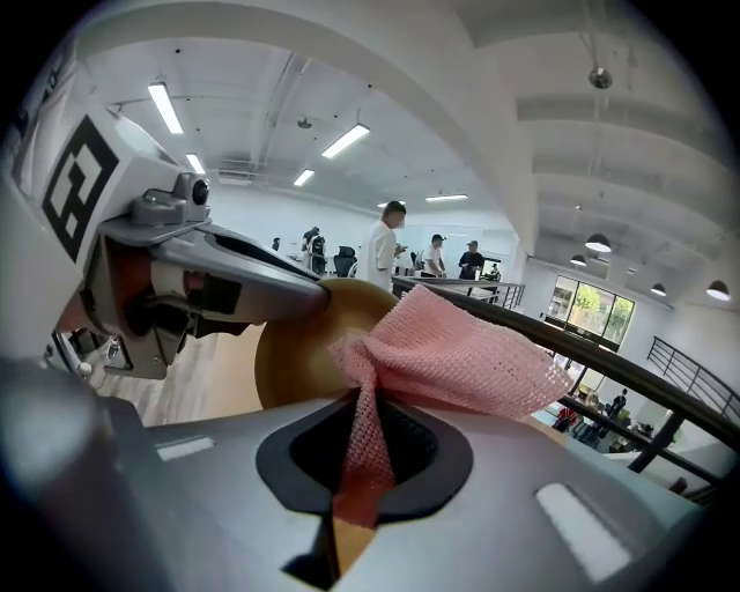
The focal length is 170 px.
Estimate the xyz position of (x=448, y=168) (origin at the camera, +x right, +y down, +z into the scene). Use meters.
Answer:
(2.153, -3.588, 3.832)

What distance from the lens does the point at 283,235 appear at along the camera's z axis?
200.33 inches

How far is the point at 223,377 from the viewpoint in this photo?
1.484 ft

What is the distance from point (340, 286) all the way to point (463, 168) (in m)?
5.53

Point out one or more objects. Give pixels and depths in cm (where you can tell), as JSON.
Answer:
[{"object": "bowl", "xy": [294, 359], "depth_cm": 12.1}, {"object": "cloth", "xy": [457, 346]}]

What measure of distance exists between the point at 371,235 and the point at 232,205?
5.36 metres

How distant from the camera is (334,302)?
0.423 feet

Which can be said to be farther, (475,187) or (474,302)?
(475,187)

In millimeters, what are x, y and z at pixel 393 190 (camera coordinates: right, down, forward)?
(914, -4017, 5711)

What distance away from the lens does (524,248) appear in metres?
4.39

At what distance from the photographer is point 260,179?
415.8 centimetres

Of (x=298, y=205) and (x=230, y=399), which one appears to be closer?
(x=230, y=399)

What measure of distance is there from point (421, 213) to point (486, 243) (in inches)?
99.41

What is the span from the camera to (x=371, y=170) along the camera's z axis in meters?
4.59

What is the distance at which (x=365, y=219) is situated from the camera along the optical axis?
20.646 ft

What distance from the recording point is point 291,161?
158.67 inches

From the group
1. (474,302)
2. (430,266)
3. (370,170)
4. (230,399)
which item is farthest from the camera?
(370,170)

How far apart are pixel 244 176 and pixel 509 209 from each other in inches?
256.50
